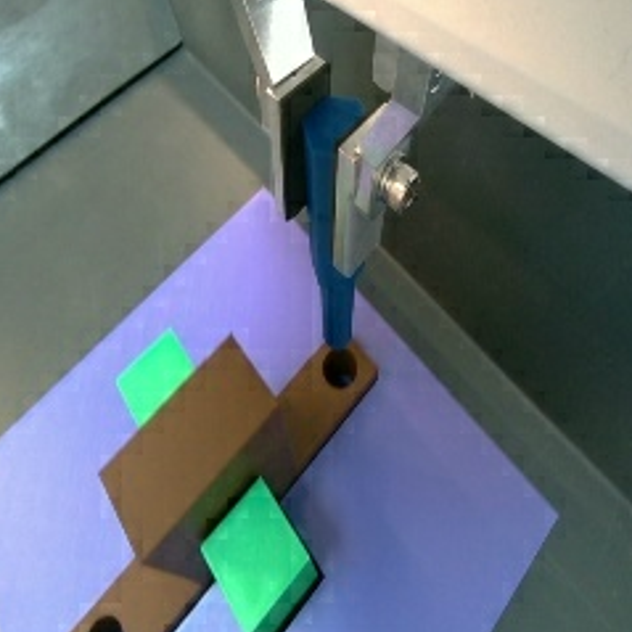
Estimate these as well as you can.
1. Could you estimate how far the point at 154,511 is from the camera? Answer in cm. Digits only.
14
2. Would you say the point at 35,427 lies more than 10 cm from where the camera is?
yes
3. If I'm looking through this camera, how far away is the point at 453,591? Answer in cm. Digits only.
19
4. depth of the point at 40,170
Answer in cm. Digits only.
39
5. For my depth test, please say which of the point at 387,117 and the point at 347,501 is the farther object.
point at 347,501
6. What is the depth value of the point at 289,11? Answer in cm. Digits only.
12
7. Straight-line distance, the point at 35,427 to the point at 347,501? Answer in cm. Digits only.
18
